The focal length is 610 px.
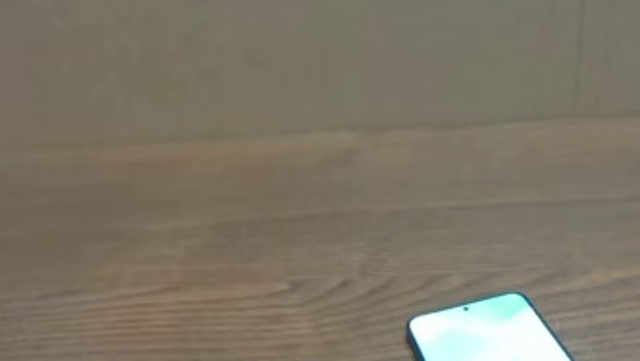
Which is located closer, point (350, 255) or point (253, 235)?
point (350, 255)

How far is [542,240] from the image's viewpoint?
16.12 inches

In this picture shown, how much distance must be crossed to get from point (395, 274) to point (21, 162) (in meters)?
0.442

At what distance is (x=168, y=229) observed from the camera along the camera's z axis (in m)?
0.493

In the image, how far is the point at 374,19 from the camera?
1.887 ft

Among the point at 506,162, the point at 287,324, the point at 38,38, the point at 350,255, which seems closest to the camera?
the point at 287,324

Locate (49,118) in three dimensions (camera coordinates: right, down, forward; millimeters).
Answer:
(-277, -63, 666)

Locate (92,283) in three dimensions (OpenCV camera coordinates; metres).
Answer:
(-0.157, 0.073, 0.442)

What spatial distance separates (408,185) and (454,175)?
42 mm

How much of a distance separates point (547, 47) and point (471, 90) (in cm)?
8.3

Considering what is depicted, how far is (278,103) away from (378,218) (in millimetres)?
209

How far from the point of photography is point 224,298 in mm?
404

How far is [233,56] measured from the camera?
61.0 centimetres

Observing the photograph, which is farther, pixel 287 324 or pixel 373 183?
pixel 373 183

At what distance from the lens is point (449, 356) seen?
31.5cm

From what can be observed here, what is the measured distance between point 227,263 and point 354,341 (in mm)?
129

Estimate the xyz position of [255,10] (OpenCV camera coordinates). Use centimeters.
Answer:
(-5.8, -16.0, 58.8)

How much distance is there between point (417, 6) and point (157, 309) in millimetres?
353

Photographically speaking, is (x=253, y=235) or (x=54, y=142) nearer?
(x=253, y=235)

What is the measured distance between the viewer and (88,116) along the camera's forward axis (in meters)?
0.659

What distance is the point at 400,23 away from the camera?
57.3cm

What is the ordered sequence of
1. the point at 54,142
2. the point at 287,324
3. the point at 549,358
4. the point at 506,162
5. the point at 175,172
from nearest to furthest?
the point at 549,358
the point at 287,324
the point at 506,162
the point at 175,172
the point at 54,142

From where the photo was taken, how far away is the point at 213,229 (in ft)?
1.588
